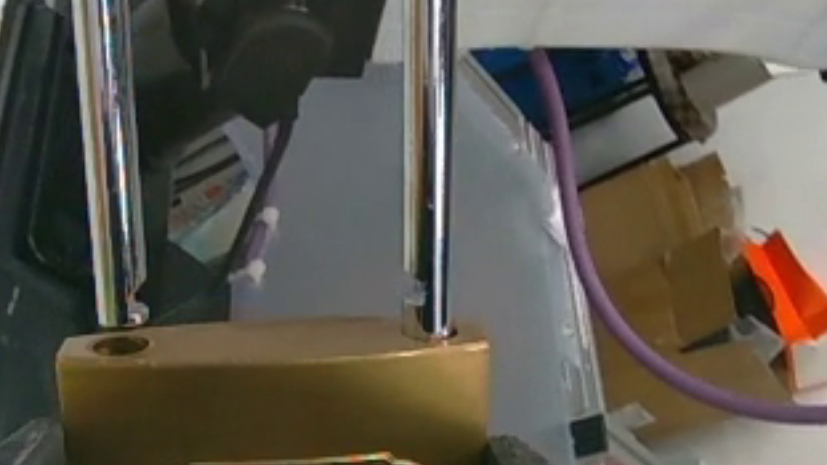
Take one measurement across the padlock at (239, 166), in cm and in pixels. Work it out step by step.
Physical size ~ 4.9 cm
Opposite edges: (86, 166), (448, 166)
Size in the image = 448 - 86 = 362 px
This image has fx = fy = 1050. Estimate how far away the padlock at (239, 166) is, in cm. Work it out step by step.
Distance = focal length * physical size / size in the image = 1050 * 4.9 / 362 = 14.2 cm
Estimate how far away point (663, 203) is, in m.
2.215
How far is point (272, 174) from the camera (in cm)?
54.6
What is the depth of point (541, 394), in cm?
74.7
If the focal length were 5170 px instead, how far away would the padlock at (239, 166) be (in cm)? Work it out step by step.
Distance = focal length * physical size / size in the image = 5170 * 4.9 / 362 = 70.0 cm
